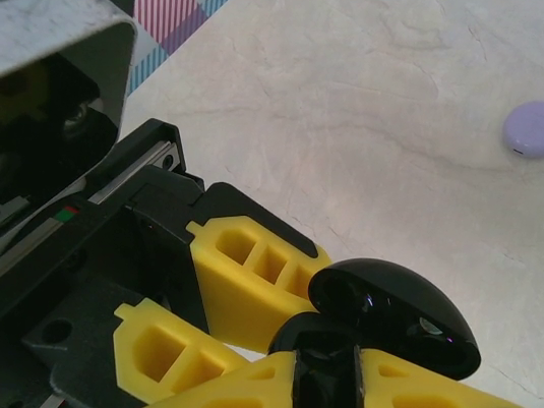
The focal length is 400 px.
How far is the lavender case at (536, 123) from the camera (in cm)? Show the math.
Actual size ~ 5.0 cm
Edge pixels: (536, 101), (536, 158)
Apparent size = 158 - 101 = 57 px
Depth = focal length * actual size / apparent size = 400 * 5.0 / 57 = 35.1 cm
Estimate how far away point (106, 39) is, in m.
0.069
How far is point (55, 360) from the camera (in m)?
0.088
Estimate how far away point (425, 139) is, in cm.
38.0
